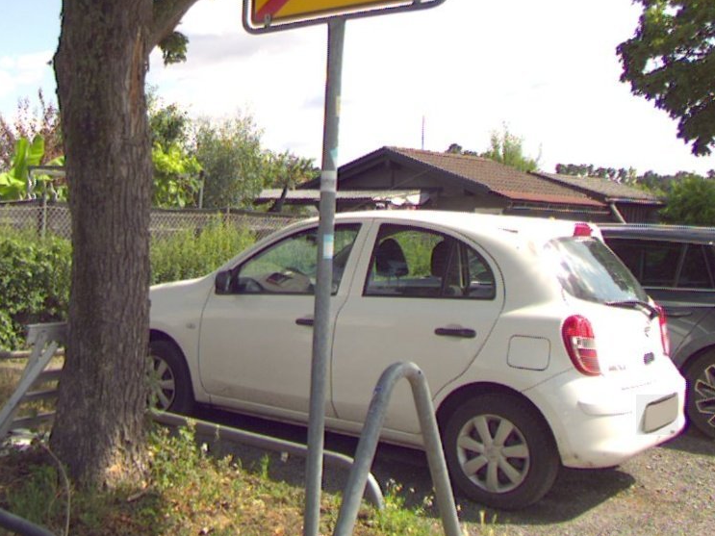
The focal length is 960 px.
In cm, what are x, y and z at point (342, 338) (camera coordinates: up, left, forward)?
(-40, 11, 588)

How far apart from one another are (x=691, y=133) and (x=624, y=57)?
1.89 m

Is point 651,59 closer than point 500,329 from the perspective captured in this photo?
No

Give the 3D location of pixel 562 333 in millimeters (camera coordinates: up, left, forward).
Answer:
(-317, -1002, 5306)

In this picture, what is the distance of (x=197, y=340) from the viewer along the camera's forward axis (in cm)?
647

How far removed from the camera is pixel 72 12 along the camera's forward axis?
14.3ft

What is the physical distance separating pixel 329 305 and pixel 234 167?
582 inches

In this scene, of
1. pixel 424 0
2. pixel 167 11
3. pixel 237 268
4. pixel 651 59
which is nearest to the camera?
pixel 424 0

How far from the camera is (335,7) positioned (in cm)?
387

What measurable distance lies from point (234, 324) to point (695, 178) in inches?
1033

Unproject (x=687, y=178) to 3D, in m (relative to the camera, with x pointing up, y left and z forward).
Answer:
(2.54, -9.16, 30.53)

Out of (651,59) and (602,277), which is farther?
(651,59)

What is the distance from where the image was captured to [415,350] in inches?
222

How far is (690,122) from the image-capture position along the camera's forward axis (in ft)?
52.1

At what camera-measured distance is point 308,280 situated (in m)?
6.23

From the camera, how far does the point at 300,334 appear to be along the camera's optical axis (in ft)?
19.8

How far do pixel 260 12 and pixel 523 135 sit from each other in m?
63.3

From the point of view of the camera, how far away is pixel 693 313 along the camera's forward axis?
300 inches

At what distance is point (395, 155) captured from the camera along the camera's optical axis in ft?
76.5

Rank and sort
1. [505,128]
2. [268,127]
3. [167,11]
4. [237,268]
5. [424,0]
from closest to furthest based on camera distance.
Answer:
[424,0] → [167,11] → [237,268] → [268,127] → [505,128]

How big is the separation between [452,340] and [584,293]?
0.70m

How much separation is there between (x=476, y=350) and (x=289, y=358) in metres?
1.23

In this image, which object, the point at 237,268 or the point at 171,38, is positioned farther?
the point at 237,268
